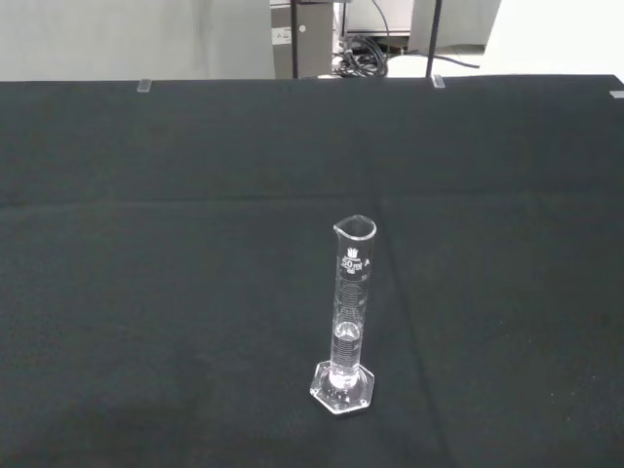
the cylinder near (350, 316) distance from lens - 481 millimetres
larger camera distance the spot at pixel (268, 370) or the spot at pixel (135, 252) - The spot at pixel (135, 252)
the spot at pixel (35, 245) range from camera - 697 millimetres
depth at the spot at pixel (328, 252) - 700 millimetres
lens-to-spot at pixel (446, 383) distance - 565 millimetres
